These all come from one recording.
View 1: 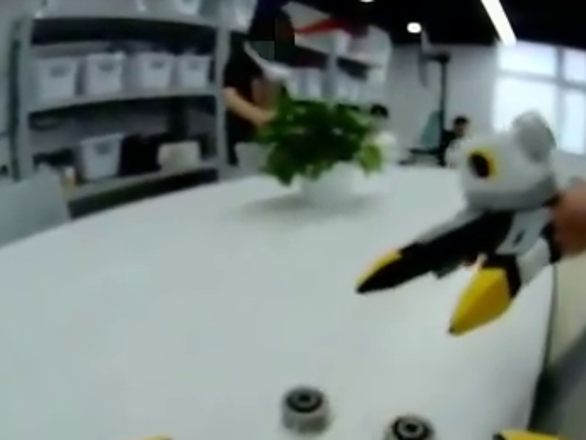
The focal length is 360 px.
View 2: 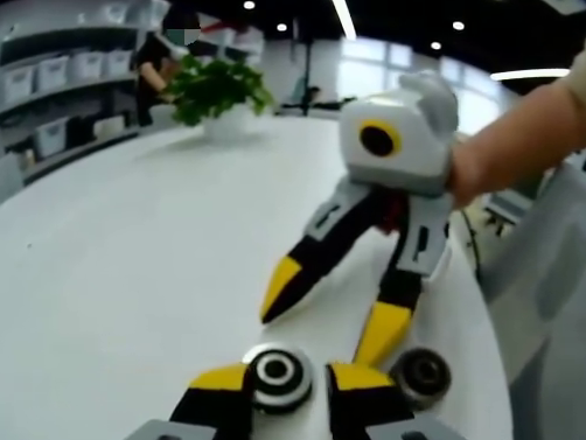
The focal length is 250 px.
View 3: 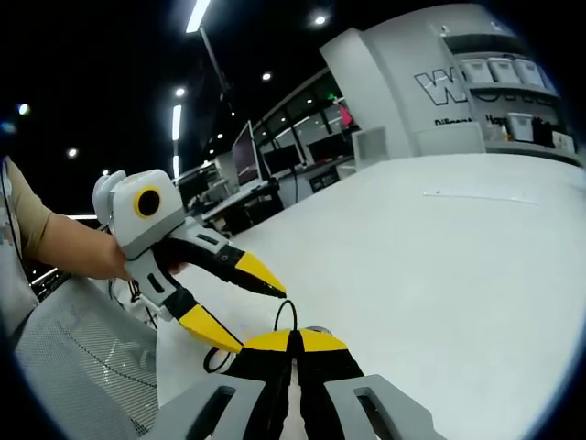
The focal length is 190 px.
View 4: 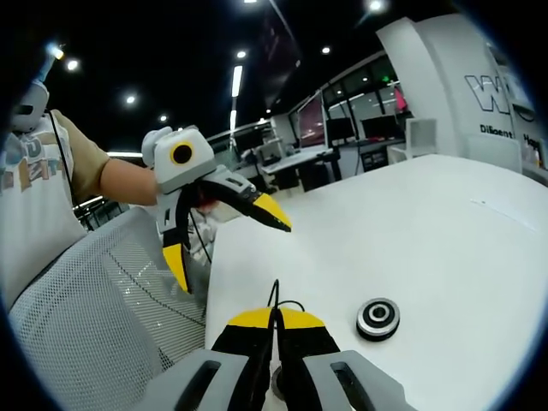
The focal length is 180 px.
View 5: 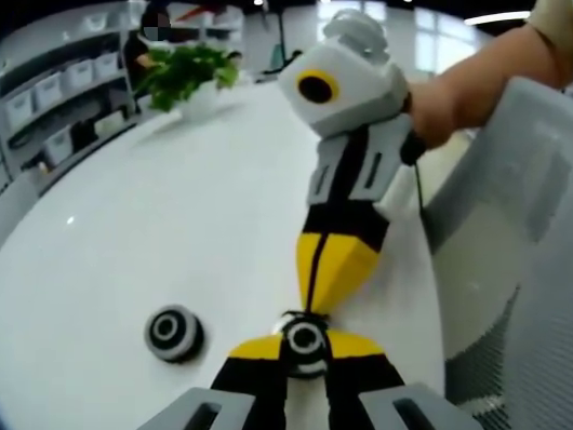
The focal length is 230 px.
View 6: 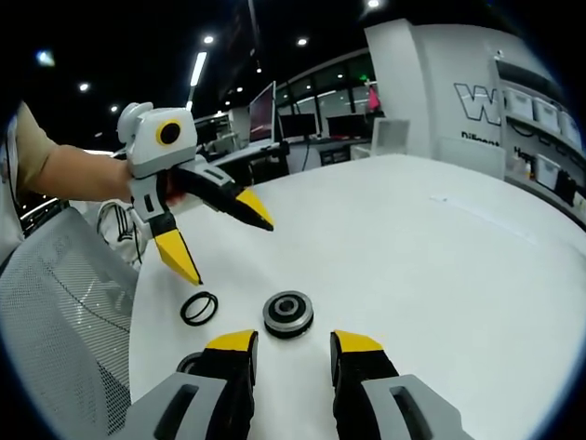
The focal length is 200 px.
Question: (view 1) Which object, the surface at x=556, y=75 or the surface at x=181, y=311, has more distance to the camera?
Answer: The surface at x=556, y=75.

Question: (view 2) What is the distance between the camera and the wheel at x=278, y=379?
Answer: Approximately 0.4 ft.

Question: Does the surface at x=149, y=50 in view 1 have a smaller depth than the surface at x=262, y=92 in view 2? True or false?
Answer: False.

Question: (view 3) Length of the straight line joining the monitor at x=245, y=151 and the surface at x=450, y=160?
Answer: Approximately 2.7 ft.

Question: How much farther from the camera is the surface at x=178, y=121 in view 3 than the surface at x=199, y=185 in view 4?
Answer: 6.9 ft.

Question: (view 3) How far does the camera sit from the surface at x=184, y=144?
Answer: Approximately 11.0 ft.

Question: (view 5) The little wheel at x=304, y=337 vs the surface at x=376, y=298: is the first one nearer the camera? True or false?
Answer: True.

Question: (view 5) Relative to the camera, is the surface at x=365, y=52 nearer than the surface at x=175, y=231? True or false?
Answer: True.

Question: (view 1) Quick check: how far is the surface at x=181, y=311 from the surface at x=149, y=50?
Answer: Approximately 8.7 ft.

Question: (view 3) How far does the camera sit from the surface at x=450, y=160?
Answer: Approximately 1.8 ft.

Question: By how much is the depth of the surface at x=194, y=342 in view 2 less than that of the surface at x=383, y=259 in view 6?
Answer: 0.2 ft.

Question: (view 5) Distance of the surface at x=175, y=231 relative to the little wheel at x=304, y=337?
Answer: Approximately 0.6 ft.

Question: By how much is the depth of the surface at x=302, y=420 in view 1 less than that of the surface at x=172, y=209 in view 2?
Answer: 0.2 ft.

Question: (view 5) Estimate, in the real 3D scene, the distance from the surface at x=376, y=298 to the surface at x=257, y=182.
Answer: Approximately 0.7 ft.

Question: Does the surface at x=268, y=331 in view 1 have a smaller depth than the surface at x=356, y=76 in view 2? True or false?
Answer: True.

